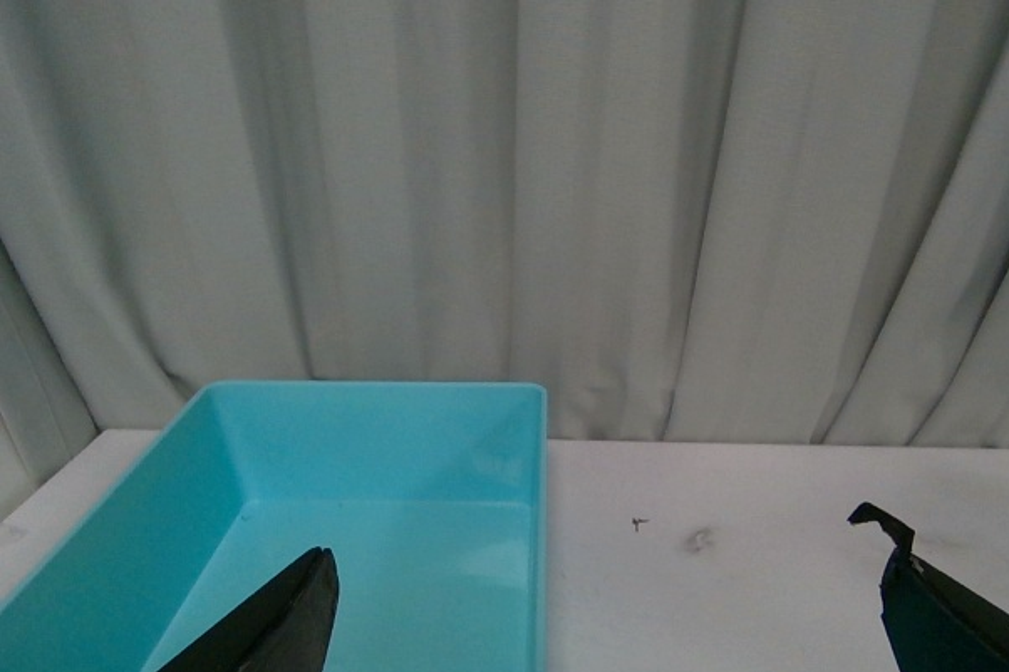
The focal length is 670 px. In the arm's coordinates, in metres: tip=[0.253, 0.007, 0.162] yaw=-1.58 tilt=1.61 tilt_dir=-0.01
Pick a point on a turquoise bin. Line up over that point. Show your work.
Turquoise bin: pixel (414, 478)
Spot straight below the gripper: below the image
Error right in the image ≈ -0.096 m
Error up in the image ≈ 0.349 m
Image right, in the arm's axes = (cos(yaw), sin(yaw)) = (cos(-1.58), sin(-1.58)) = (-0.009, -1.000)
Image up, in the arm's axes = (-sin(yaw), cos(yaw)) = (1.000, -0.009)
Move = error right × image right + error up × image up = -0.096 × (-0.009, -1.000) + 0.349 × (1.000, -0.009) = (0.350, 0.093) m
New position = tip + move = (0.253, 0.007) + (0.350, 0.093) = (0.603, 0.100) m
Distance to move = √(0.350² + 0.093²) = 0.362 m
Lined up before the move (within 0.02 m)? 0.362 ≥ 0.02, so no
